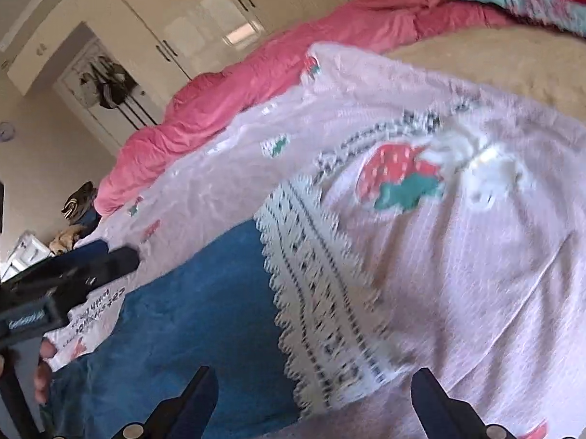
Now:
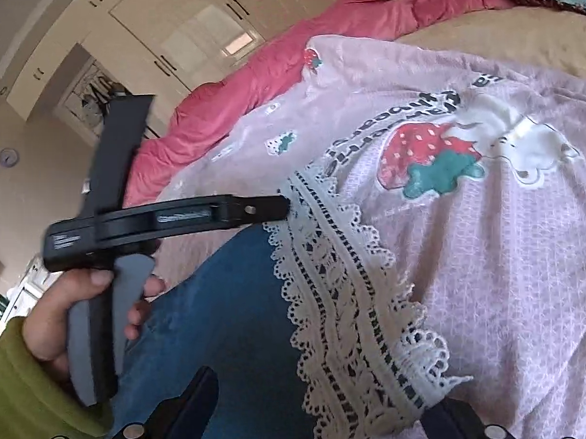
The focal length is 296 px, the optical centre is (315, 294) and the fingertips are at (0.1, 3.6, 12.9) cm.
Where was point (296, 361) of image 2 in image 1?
[278, 336]
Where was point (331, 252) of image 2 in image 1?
[311, 253]
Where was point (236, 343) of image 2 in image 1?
[227, 322]
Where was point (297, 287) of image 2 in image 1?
[282, 279]
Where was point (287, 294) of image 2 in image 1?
[274, 285]
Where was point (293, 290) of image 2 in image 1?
[278, 282]
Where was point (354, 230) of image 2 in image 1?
[331, 237]
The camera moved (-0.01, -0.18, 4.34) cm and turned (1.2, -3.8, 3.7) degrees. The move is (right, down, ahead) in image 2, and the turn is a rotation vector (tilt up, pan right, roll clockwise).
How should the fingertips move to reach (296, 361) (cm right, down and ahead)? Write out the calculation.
In image 1: (278, 336)
Lens distortion: small
Without the rotation = (278, 336) rotated by (-1.2, 3.8, -3.7) degrees = (301, 344)
Parallax in y = 344 - 361 = -17 px
Pixels from centre = 344 - 294 = 50 px
Depth = (focal length × move down - pixels from centre × move ahead) / parallax = (296 × (-0.18) - 50 × 4.34) / (-17) = (-53.28 - 217) / (-17) = -270.28 / (-17) = 15.9 cm
Right of the camera = (x - centre x) × depth / focal length = (296 - 315) × 15.9 / 296 = -1.0 cm
Down from the camera = (y - centre y) × depth / focal length = (361 - 294) × 15.9 / 296 = 3.6 cm
From the fingertips = (right, down, depth) - fingertips = (-1.0, 3.6, 15.9) - (0.1, 3.6, 12.9) = (-1.1, 0.0, 3.0) cm
Is that point where the fingertips would close? no
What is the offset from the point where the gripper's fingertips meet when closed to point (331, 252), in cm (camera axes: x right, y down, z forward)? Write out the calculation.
In image 1: (311, 253)
Lens distortion: small
Without the rotation = (311, 253) rotated by (-1.2, 3.8, -3.7) degrees = (328, 259)
Parallax in y = 259 - 252 = 7 px, too small to triangulate
Depth by eye ≈ 17.2 cm
Right of the camera = (x - centre x) × depth / focal length = (331 - 315) × 17.2 / 296 = 0.9 cm
Down from the camera = (y - centre y) × depth / focal length = (252 - 294) × 17.2 / 296 = -2.4 cm
From the fingertips = (right, down, depth) - fingertips = (0.9, -2.4, 17.2) - (0.1, 3.6, 12.9) = (0.8, -6.0, 4.3) cm
Is that point where the fingertips would close? no
